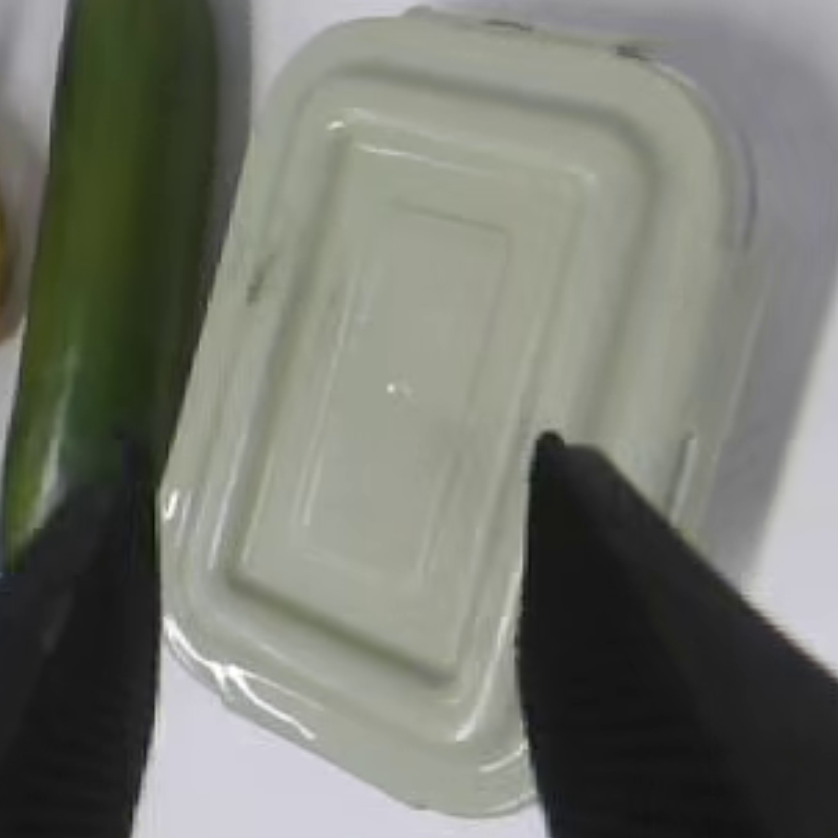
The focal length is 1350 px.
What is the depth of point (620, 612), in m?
0.10
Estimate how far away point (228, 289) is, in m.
0.28
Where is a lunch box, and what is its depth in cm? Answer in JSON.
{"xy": [452, 405], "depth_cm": 24.9}
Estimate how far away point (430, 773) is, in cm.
24.8
